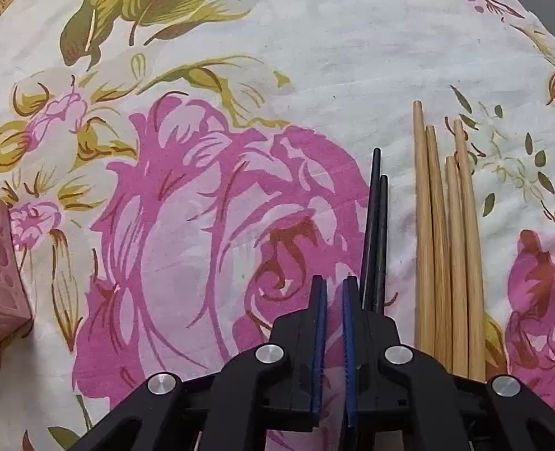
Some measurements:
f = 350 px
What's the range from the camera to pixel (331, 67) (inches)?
6.5 in
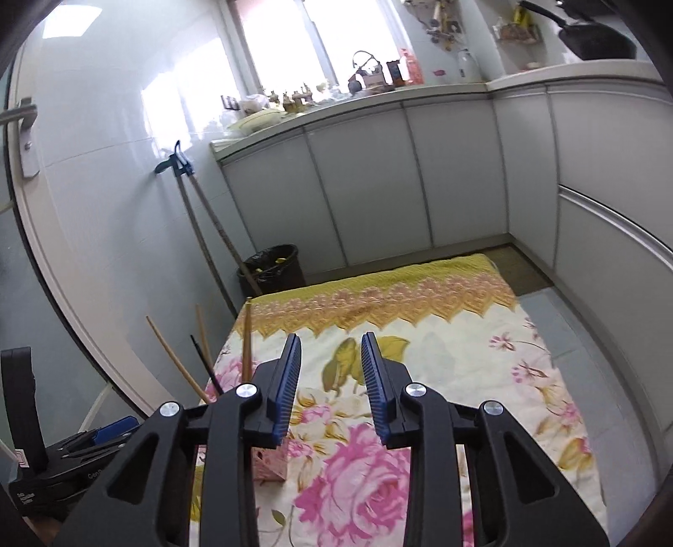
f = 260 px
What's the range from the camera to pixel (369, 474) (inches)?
9.4 in
